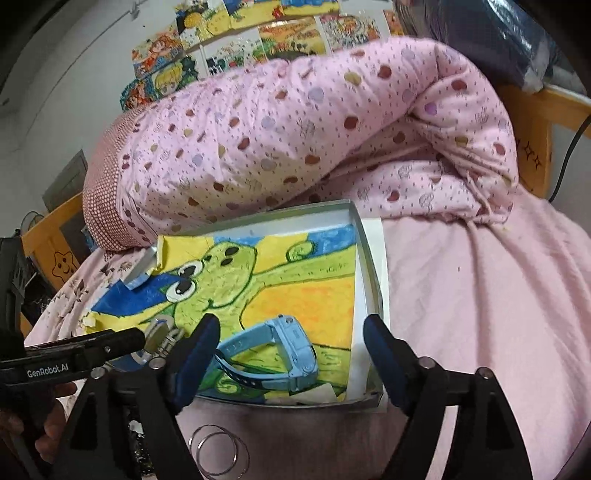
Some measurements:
What distance separates the surface at (308, 364) from the camera?
=> Roughly 13.1 centimeters.
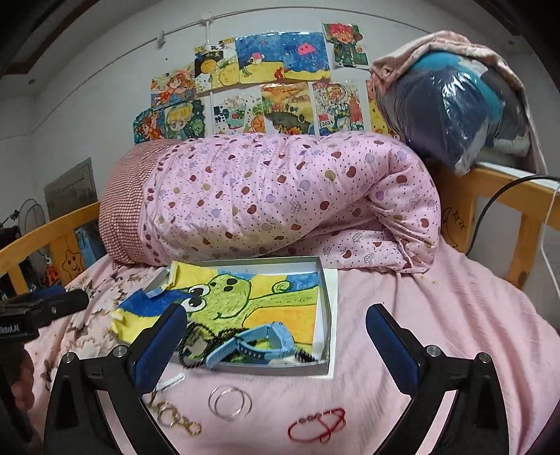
What distance separates the surface at (384, 103) from the camera?
=> Roughly 51.1 centimeters.
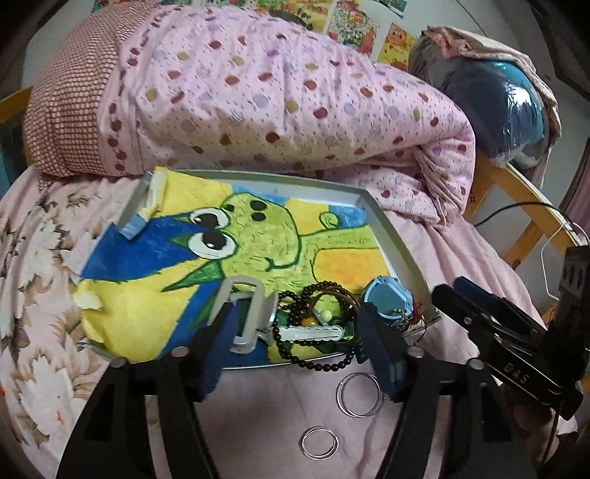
What distance separates the surface at (288, 224) from the camera?
=> Roughly 30.2 centimeters.
